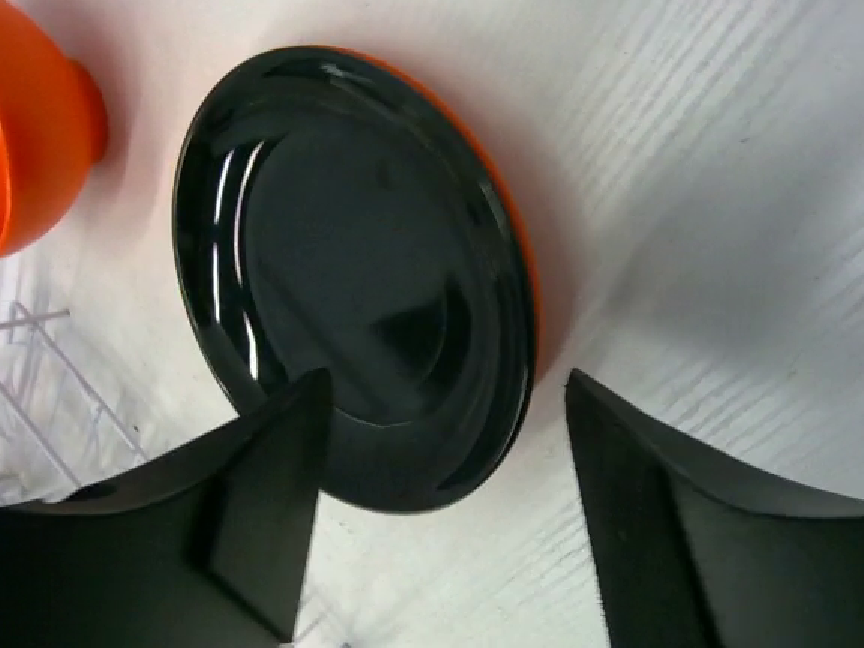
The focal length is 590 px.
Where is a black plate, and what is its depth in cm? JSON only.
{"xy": [345, 242], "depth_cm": 19.7}
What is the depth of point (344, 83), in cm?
16.3
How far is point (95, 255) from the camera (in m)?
0.29
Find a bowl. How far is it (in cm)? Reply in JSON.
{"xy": [33, 131], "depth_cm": 20.7}
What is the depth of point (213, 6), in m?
0.21
